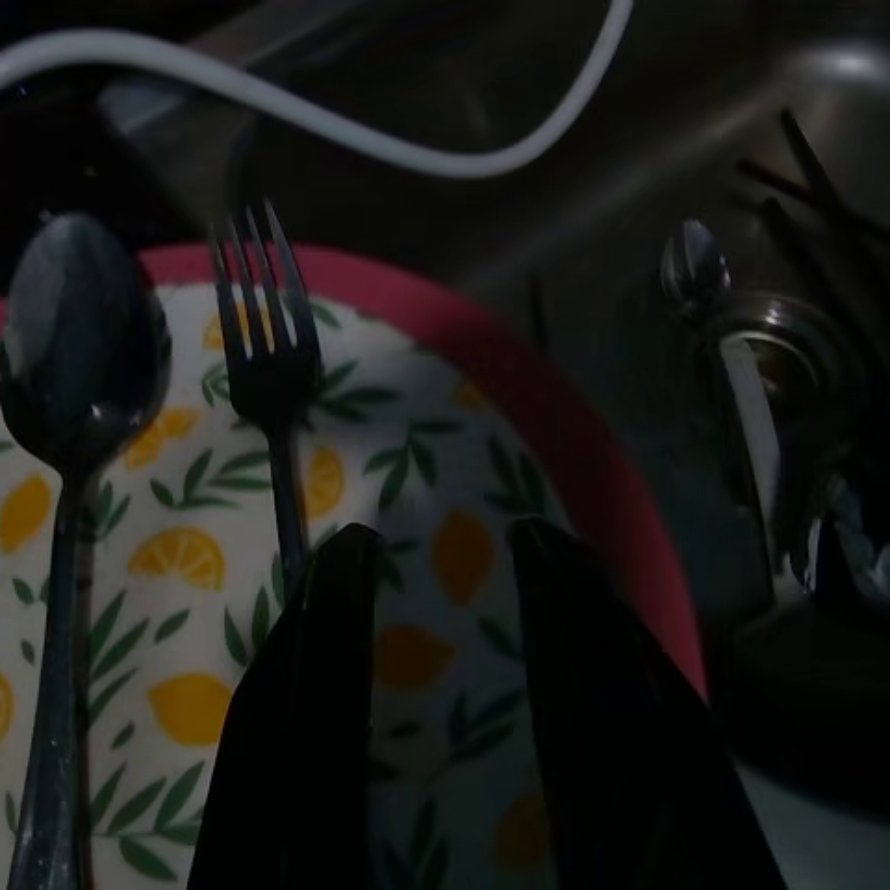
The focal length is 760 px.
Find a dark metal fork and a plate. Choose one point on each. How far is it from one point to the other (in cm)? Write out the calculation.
Dark metal fork: pixel (277, 371), depth ≈ 18.8 cm
Plate: pixel (445, 434), depth ≈ 17.7 cm
Difference in the image plane ≈ 4.3 cm
Depth difference = 18.8 - 17.7 = 1.1 cm
Distance = √(difference in the image plane² + depth difference²) = √(4.3² + 1.1²) = 4.4 cm
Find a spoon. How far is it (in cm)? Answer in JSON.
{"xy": [82, 351], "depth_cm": 18.7}
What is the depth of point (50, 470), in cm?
18.6
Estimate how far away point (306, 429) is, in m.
0.184
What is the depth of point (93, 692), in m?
0.160
